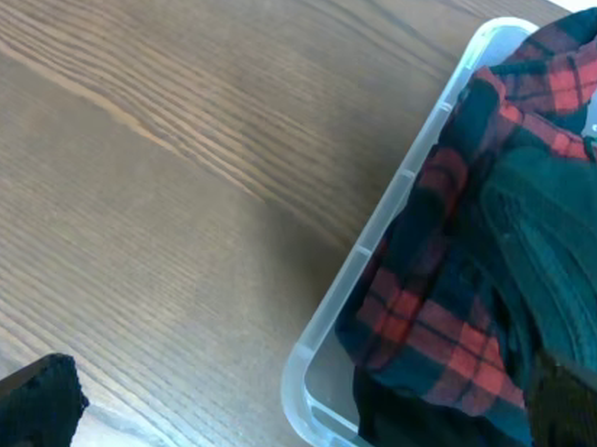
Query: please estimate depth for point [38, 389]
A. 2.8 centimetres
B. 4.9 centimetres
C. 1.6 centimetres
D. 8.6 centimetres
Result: D
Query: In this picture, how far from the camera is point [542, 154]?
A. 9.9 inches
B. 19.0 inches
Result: A
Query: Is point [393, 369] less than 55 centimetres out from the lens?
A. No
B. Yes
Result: B
